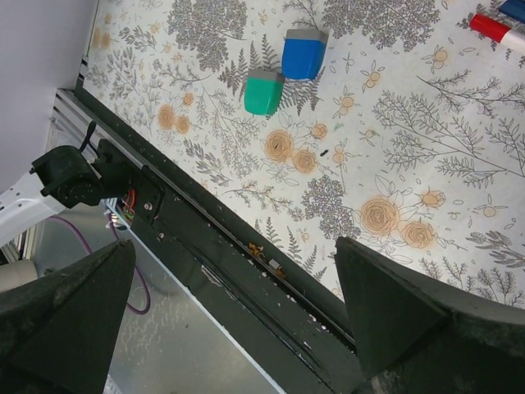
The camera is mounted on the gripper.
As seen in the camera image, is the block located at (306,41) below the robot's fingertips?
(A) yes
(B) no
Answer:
B
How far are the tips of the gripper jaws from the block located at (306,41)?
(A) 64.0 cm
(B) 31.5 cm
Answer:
B
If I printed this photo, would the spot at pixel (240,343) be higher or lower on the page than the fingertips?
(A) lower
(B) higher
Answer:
A
